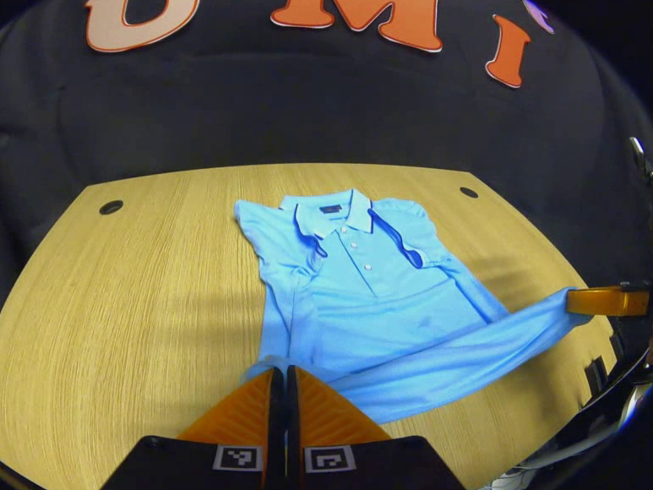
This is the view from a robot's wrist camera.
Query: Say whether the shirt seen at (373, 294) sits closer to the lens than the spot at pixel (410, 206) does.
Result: yep
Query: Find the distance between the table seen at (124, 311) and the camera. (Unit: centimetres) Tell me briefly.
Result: Its depth is about 26.4 cm.
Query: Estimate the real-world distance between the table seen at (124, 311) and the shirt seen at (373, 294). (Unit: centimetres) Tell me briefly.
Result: That's roughly 32.9 cm.
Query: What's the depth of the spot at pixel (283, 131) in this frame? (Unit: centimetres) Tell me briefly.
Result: Approximately 54.5 cm.
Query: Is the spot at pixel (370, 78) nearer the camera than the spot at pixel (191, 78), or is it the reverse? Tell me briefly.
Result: The spot at pixel (191, 78) is closer.
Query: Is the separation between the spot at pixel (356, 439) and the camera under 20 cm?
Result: yep
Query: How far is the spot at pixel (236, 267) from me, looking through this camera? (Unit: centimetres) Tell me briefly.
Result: Roughly 35.6 cm.
